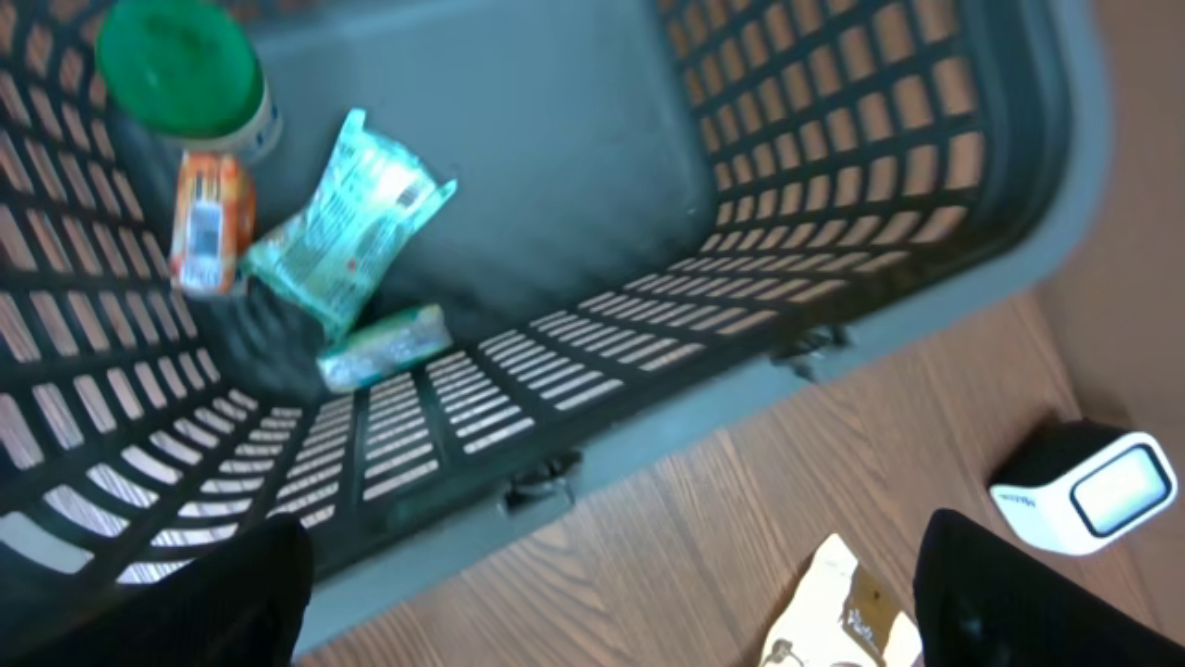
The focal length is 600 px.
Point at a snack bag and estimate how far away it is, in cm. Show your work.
Pixel: (215, 191)
Edge pixels: (206, 295), (221, 157)
Apparent span = sqrt((221 - 206)^2 + (295 - 157)^2) = 139 px
Actual span ≈ 7.4 cm
Distance = focal length * actual span / apparent span = 600 * 7.4 / 139 = 31.9 cm
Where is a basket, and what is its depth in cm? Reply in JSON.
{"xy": [774, 176], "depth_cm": 39.0}
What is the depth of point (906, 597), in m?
0.575
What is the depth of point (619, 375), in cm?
23.4
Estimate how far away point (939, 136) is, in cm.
28.0
